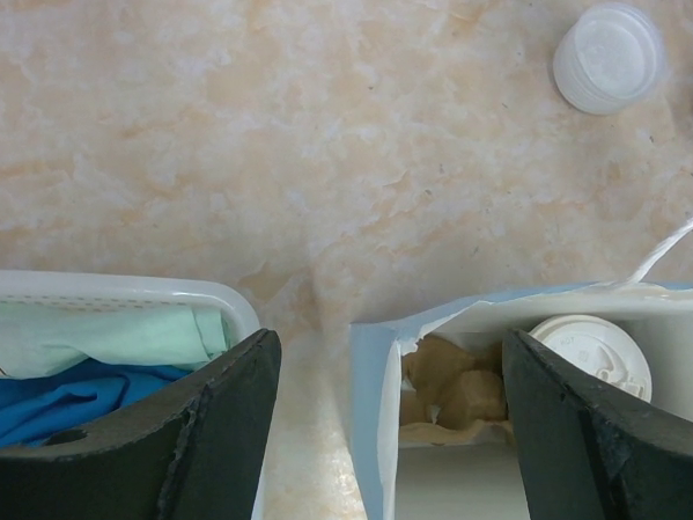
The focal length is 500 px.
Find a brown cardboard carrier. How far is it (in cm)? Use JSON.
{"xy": [456, 388], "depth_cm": 40.4}
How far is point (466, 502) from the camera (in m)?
0.30
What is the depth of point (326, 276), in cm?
43.7
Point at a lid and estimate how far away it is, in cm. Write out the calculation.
Position in the image: (594, 352)
Endpoints: (545, 321), (650, 373)
Size in pixels = √((650 - 545)² + (373 - 321)²) = 117 px
Physical size ≈ 7.5 cm
Distance from the camera = focal length × physical size / size in pixels = 500 × 7.5 / 117 = 32.1 cm
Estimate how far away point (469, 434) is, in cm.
36.2
